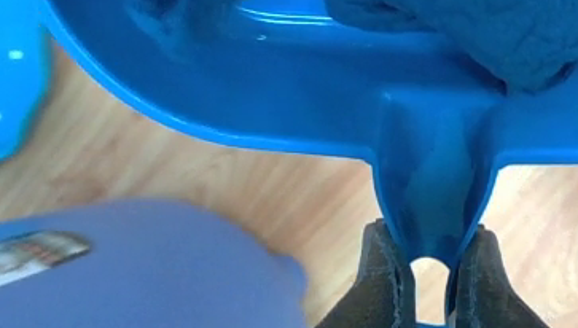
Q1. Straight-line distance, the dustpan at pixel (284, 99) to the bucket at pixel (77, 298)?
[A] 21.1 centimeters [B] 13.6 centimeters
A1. [A] 21.1 centimeters

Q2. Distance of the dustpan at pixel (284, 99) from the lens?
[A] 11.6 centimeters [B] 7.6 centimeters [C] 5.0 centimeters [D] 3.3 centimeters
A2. [A] 11.6 centimeters

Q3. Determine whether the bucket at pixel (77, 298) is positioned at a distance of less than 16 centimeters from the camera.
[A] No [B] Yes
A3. [A] No

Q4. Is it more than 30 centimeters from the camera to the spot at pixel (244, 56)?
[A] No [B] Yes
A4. [A] No

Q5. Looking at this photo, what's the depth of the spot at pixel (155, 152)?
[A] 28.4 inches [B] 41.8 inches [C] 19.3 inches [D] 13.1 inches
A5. [C] 19.3 inches

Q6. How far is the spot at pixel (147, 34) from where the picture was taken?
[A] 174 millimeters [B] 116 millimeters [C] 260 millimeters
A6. [B] 116 millimeters

